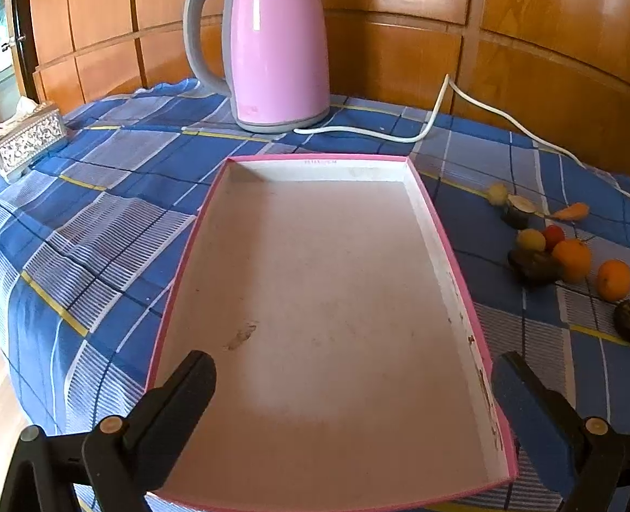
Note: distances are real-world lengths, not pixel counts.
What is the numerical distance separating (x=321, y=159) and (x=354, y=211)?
0.068m

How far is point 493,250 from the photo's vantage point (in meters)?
0.277

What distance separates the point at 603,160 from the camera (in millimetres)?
411

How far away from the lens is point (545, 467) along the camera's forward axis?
55 mm

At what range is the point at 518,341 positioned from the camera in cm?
20.6

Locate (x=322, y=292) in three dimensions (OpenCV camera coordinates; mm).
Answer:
(6, 26, 240)

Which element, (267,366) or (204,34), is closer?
(267,366)

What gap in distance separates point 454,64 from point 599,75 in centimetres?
25.5

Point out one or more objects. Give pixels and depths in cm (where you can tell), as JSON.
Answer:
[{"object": "patterned tissue box", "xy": [27, 139]}, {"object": "pink kettle", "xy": [279, 44], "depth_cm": 36.1}, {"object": "pink-rimmed tray", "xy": [440, 224]}]

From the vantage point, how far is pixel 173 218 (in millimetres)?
316

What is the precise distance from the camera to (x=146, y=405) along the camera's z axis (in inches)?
2.88

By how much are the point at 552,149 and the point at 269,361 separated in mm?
498

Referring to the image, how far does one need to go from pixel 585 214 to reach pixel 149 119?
71.8cm

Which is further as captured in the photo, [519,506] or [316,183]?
[316,183]

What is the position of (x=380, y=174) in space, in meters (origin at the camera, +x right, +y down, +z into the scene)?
(0.067, -0.085, 0.336)

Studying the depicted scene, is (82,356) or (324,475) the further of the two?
(82,356)

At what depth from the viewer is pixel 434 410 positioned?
6.83 inches

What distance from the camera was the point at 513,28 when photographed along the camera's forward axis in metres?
0.359
